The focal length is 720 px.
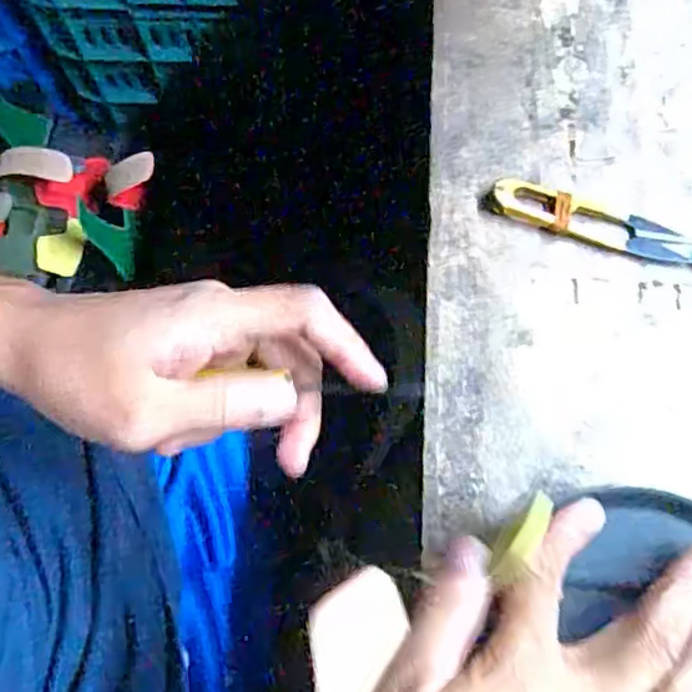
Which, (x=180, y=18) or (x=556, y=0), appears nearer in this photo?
(x=556, y=0)

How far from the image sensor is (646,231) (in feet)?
1.175

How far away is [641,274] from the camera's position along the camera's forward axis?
0.355m

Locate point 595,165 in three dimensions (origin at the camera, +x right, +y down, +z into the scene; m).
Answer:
(0.130, -0.095, 0.367)

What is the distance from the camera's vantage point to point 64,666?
1.228 ft

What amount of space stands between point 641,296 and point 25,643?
0.338 metres

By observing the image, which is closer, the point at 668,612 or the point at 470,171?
the point at 668,612

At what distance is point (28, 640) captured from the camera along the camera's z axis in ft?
1.155

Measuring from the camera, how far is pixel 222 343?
286mm

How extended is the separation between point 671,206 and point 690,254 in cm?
2.7

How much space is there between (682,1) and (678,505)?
280mm

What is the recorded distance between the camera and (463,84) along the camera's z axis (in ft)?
1.228

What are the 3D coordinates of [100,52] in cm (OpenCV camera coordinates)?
(-26.2, -31.3, 72.9)

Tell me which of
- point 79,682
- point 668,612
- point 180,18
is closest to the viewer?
point 668,612

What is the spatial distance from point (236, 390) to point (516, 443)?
0.438 feet

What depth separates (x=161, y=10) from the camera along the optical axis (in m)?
0.673

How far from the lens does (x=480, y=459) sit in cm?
33.3

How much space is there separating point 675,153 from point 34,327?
0.325m

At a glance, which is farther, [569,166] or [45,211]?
[45,211]

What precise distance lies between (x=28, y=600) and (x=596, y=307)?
31.1 centimetres

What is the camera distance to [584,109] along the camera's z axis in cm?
37.5

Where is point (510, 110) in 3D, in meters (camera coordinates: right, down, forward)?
(0.088, -0.127, 0.373)

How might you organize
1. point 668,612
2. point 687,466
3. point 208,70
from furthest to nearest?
point 208,70 → point 687,466 → point 668,612
